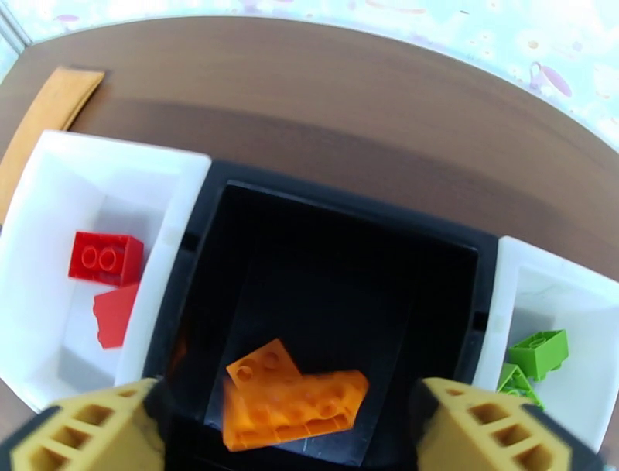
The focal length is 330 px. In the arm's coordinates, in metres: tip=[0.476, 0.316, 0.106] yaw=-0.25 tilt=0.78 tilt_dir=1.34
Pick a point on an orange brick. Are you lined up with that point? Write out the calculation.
Orange brick: pixel (274, 413)
Going straight down, the gripper lands at: (306, 381)
Gap right in the image ≈ -0.014 m
Gap up in the image ≈ -0.016 m
Image right, in the arm's axes = (cos(yaw), sin(yaw)) = (cos(-0.25), sin(-0.25)) = (0.969, -0.247)
Image up, in the arm's axes = (-sin(yaw), cos(yaw)) = (0.247, 0.969)
Move = gap right × image right + gap up × image up = -0.014 × (0.969, -0.247) + (-0.016) × (0.247, 0.969) = (-0.018, -0.012) m
New position = tip + move = (0.476, 0.316) + (-0.018, -0.012) = (0.458, 0.304) m
Length of the move = √((-0.018)² + (-0.012)²) = 0.022 m
Lined up (within 0.02 m)? 0.022 ≥ 0.02, so no
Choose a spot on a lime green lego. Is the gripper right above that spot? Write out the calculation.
Lime green lego: pixel (540, 354)
Going straight down, the gripper lands at: (306, 381)
Gap right in the image ≈ 0.135 m
Gap up in the image ≈ -0.004 m
Image right, in the arm's axes = (cos(yaw), sin(yaw)) = (cos(-0.25), sin(-0.25)) = (0.969, -0.247)
Image up, in the arm's axes = (-sin(yaw), cos(yaw)) = (0.247, 0.969)
Move = gap right × image right + gap up × image up = 0.135 × (0.969, -0.247) + (-0.004) × (0.247, 0.969) = (0.130, -0.037) m
New position = tip + move = (0.476, 0.316) + (0.130, -0.037) = (0.606, 0.279) m
Length of the move = √(0.130² + (-0.037)²) = 0.135 m
Lined up (within 0.02 m)? 0.135 ≥ 0.02, so no
